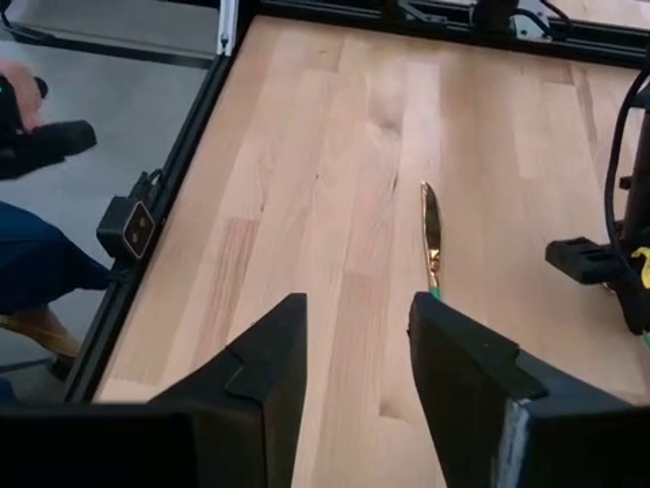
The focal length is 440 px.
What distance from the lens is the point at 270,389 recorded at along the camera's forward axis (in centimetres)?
6.2

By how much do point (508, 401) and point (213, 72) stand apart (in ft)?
1.99

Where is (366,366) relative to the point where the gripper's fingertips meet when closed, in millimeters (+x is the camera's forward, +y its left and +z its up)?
(281, -27, -89)

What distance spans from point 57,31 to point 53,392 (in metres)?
1.69

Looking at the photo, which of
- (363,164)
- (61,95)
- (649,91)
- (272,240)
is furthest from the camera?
(61,95)

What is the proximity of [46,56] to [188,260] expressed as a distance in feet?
6.56

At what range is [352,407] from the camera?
371mm

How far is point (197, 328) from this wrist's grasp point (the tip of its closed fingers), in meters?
0.32

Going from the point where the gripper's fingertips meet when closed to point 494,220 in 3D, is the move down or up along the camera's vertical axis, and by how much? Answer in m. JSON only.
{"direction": "up", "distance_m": 0.044}

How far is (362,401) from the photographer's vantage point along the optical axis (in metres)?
0.37

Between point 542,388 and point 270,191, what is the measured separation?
1.449 feet

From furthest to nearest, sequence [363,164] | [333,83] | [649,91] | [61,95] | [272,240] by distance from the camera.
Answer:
[61,95] > [333,83] > [363,164] > [272,240] > [649,91]

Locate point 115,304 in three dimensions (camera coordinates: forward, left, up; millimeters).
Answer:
(402, 191, -55)

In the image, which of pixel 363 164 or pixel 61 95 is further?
pixel 61 95

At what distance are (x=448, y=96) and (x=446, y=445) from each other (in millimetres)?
574

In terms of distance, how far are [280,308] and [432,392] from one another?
1.42 inches

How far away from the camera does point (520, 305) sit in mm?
431

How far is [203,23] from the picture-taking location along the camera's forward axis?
207.6 centimetres

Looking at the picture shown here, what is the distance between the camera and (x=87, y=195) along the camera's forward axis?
4.969 feet

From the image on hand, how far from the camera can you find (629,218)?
376mm

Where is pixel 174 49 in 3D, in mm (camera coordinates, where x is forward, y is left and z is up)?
(1960, 673, 867)

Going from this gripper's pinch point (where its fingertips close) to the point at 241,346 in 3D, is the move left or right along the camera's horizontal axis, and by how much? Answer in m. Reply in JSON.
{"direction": "left", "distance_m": 0.024}

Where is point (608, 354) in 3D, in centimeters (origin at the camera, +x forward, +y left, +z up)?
(40.9, -26.1, -10.2)

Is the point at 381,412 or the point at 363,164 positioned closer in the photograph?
the point at 381,412

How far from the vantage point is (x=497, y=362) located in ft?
0.23

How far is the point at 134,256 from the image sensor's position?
40.7cm

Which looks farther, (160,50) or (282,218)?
(160,50)
